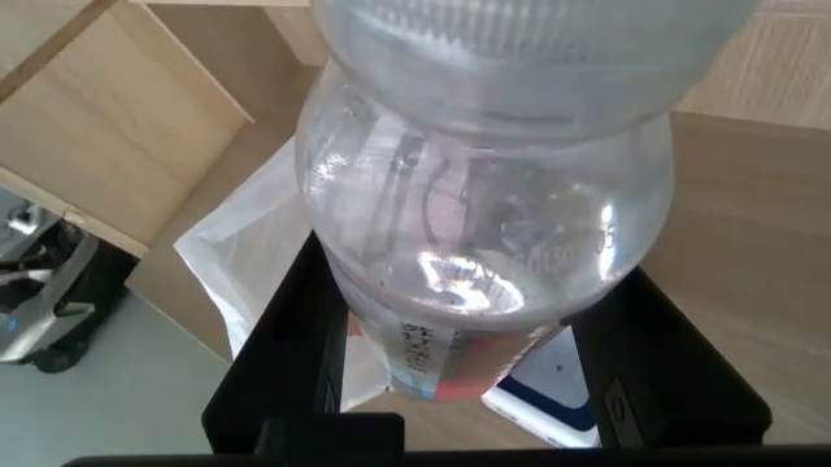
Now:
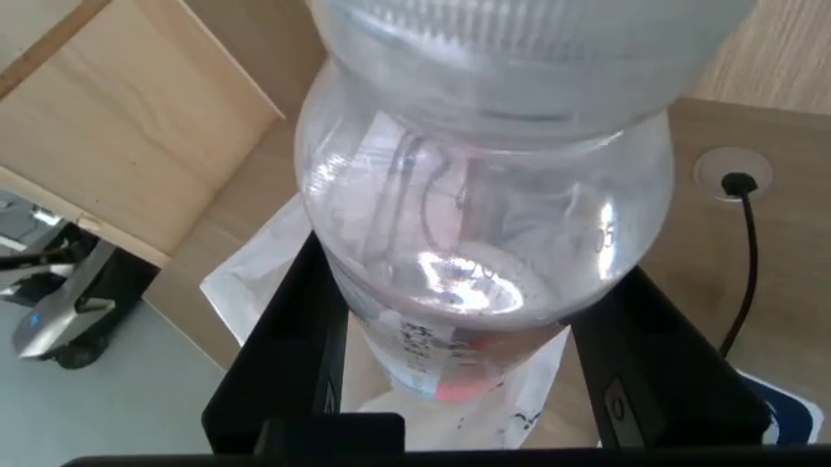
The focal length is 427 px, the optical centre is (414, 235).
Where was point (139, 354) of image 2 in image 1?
[119, 356]
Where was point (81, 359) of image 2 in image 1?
[60, 363]
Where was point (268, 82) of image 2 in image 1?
[237, 90]
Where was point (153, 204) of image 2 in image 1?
[134, 200]
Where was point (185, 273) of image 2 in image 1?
[163, 259]
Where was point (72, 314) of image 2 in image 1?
[51, 318]
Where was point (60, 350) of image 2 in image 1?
[38, 355]
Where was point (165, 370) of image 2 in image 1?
[146, 370]
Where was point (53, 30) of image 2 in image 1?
[43, 46]
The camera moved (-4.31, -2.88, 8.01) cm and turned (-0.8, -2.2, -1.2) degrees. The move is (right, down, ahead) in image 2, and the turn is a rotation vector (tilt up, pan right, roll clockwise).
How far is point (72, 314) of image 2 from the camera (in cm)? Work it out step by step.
In image 1: (51, 318)
Lens distortion: small
Without the rotation = (51, 318) rotated by (0.8, 2.2, 1.2) degrees = (78, 302)
Parallax in y = 302 - 314 = -12 px
Pixels from centre = 302 - 235 = 67 px
Depth = (focal length × move down - pixels from centre × move ahead) / parallax = (427 × (-2.88) - 67 × 8.01) / (-12) = (-1229.76 - 536.67) / (-12) = -1766.43 / (-12) = 147.2 cm
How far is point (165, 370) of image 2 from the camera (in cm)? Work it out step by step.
In image 1: (146, 370)
Lens distortion: small
Without the rotation = (146, 370) rotated by (0.8, 2.2, 1.2) degrees = (167, 355)
Parallax in y = 355 - 370 = -15 px
Pixels from centre = 355 - 235 = 120 px
Depth = (focal length × move down - pixels from centre × move ahead) / parallax = (427 × (-2.88) - 120 × 8.01) / (-15) = (-1229.76 - 961.2) / (-15) = -2190.96 / (-15) = 146.1 cm
